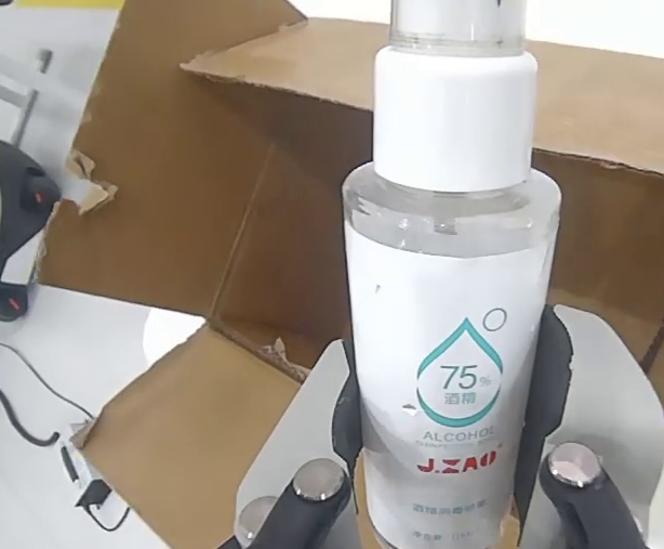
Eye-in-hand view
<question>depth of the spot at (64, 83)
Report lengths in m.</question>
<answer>2.501 m</answer>
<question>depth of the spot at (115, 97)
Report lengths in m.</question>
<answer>0.336 m</answer>
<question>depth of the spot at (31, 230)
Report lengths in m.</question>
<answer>2.213 m</answer>
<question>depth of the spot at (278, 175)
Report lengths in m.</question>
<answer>0.415 m</answer>
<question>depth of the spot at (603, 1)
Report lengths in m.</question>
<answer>0.438 m</answer>
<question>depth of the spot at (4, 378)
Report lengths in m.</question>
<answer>2.300 m</answer>
